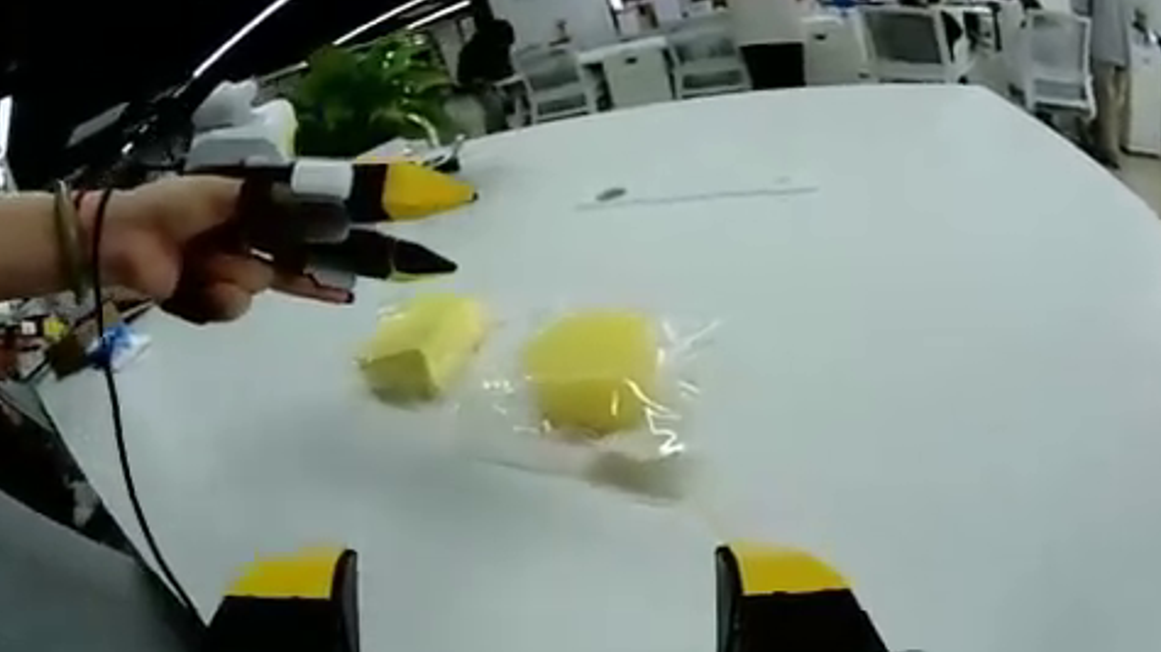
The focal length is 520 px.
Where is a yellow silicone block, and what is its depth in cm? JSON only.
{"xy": [590, 367], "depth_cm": 28.8}
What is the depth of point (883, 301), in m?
0.299
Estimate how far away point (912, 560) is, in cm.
15.9
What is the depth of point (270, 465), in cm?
36.2
